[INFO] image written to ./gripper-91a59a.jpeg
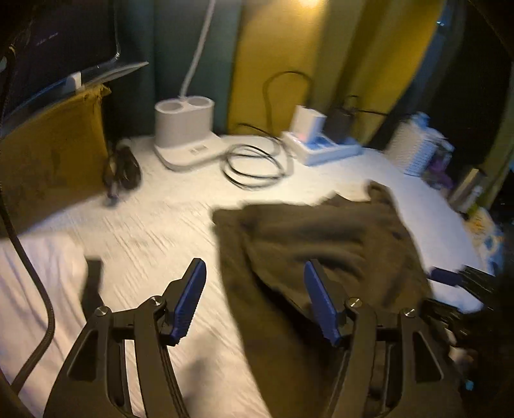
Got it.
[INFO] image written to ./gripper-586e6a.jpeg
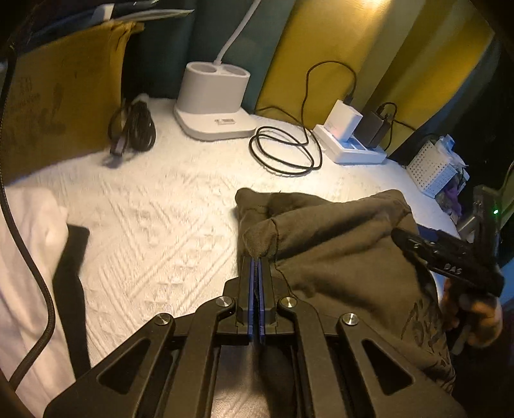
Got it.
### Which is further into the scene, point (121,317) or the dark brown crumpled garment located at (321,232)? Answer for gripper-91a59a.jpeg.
the dark brown crumpled garment located at (321,232)

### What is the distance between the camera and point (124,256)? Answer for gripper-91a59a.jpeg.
15.6 cm

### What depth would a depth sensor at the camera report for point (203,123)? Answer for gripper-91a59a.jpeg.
27.1 cm

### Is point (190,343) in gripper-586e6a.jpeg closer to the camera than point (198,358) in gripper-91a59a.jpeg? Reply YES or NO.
YES

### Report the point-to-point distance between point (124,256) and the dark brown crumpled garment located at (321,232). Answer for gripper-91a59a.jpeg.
20.3 cm

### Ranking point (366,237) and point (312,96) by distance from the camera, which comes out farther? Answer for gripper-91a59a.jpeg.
point (312,96)

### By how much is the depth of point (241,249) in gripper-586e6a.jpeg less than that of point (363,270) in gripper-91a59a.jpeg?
3.9 cm

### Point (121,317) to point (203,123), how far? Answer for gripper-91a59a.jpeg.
27.6 cm

